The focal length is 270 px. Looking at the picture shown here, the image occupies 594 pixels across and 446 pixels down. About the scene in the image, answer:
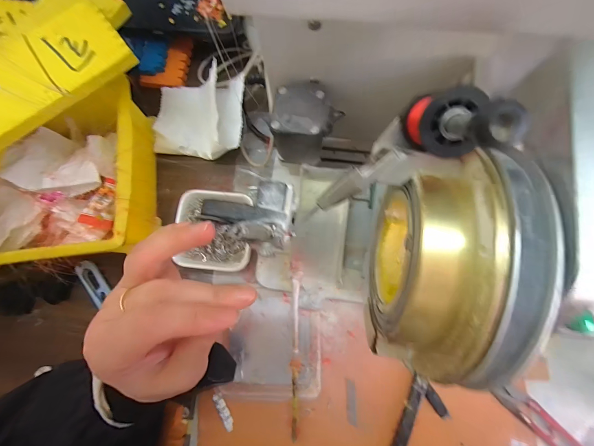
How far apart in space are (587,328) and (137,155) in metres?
0.431

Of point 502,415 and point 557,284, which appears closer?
point 557,284

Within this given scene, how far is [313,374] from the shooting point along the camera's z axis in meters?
0.269

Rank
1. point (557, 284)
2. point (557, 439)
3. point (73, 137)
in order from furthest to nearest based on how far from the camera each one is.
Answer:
point (73, 137), point (557, 439), point (557, 284)

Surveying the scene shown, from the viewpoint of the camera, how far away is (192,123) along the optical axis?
0.335 meters

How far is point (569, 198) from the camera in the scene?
0.091 m

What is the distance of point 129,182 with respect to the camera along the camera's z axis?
0.827ft

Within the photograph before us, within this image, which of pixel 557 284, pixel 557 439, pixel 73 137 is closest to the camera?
pixel 557 284

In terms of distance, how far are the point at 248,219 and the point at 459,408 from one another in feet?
0.892

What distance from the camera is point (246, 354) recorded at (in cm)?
27.7

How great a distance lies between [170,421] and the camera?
0.262m

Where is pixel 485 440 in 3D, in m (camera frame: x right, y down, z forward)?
(0.177, 0.204, 0.252)

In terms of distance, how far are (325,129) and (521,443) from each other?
1.107 ft

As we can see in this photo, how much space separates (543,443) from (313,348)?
22.6 cm

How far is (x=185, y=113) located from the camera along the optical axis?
0.338 m

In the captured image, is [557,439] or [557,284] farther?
[557,439]

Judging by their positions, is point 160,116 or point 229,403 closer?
point 229,403

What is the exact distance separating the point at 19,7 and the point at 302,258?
1.301ft

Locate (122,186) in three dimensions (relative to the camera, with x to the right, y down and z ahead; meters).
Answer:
(-0.162, -0.034, 0.248)

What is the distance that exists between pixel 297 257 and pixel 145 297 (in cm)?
15.3

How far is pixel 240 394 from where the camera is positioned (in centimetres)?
27.0

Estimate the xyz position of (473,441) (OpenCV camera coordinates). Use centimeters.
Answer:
(16.6, 20.5, 25.2)

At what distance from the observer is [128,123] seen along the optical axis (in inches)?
10.33
